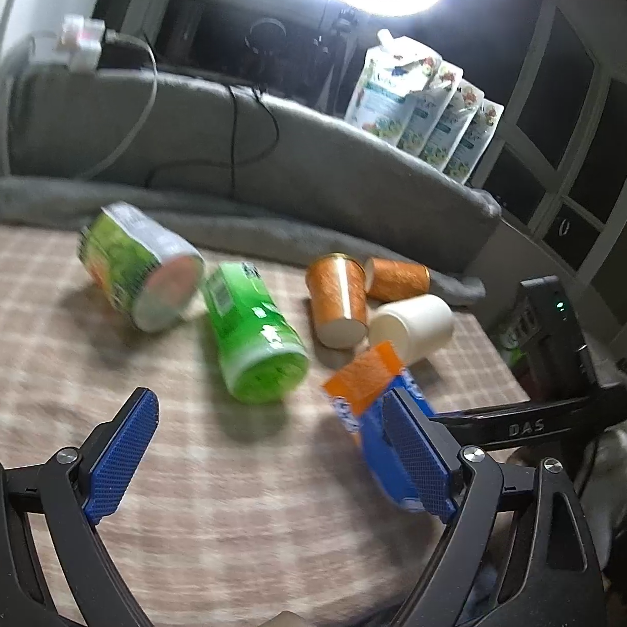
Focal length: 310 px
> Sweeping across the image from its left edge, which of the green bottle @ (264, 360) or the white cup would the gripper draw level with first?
the green bottle
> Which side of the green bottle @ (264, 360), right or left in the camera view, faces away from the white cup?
left
